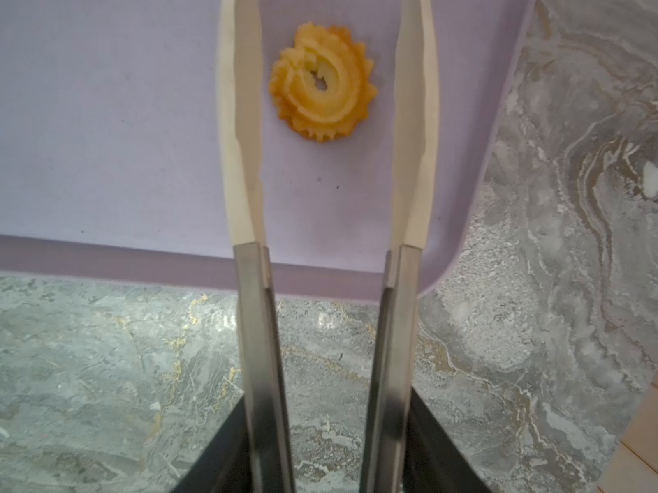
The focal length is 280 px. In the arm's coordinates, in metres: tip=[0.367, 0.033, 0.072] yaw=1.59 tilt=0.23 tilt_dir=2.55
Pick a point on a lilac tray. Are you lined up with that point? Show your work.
Lilac tray: at (89, 178)
Where the gripper would land: (328, 311)
Offset right in the image ~ -0.101 m
Offset up in the image ~ 0.067 m
Image right, in the arm's axes = (cos(yaw), sin(yaw)) = (cos(1.59), sin(1.59)) = (-0.019, 1.000)
Image up, in the arm's axes = (-sin(yaw), cos(yaw)) = (-1.000, -0.019)
Move = offset right * image right + offset up * image up = -0.101 * (-0.019, 1.000) + 0.067 * (-1.000, -0.019) = (-0.065, -0.102) m
Target = tip + move = (0.367, 0.033) + (-0.065, -0.102) = (0.302, -0.069) m
Length of the move = sqrt((-0.065)**2 + (-0.102)**2) = 0.121 m
Lined up (within 0.02 m)? 0.121 >= 0.02, so no
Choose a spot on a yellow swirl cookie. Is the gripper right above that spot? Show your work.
Yellow swirl cookie: at (324, 111)
Where the gripper would land: (328, 311)
Offset right in the image ~ -0.003 m
Offset up in the image ~ 0.092 m
Image right, in the arm's axes = (cos(yaw), sin(yaw)) = (cos(1.59), sin(1.59)) = (-0.019, 1.000)
Image up, in the arm's axes = (-sin(yaw), cos(yaw)) = (-1.000, -0.019)
Move = offset right * image right + offset up * image up = -0.003 * (-0.019, 1.000) + 0.092 * (-1.000, -0.019) = (-0.092, -0.005) m
Target = tip + move = (0.367, 0.033) + (-0.092, -0.005) = (0.275, 0.028) m
Length of the move = sqrt((-0.092)**2 + (-0.005)**2) = 0.092 m
Lined up (within 0.02 m)? 0.092 >= 0.02, so no
